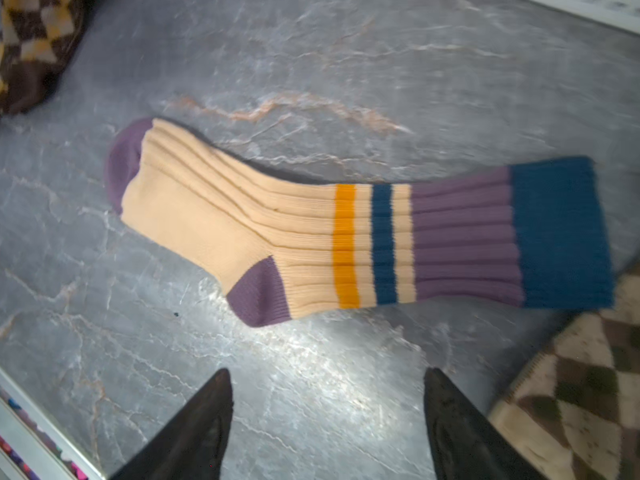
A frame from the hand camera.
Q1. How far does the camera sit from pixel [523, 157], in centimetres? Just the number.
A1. 14.9

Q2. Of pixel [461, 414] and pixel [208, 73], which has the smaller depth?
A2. pixel [461, 414]

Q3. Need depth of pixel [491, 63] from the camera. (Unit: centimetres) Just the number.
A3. 15.4

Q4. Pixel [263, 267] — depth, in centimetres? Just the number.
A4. 17.5

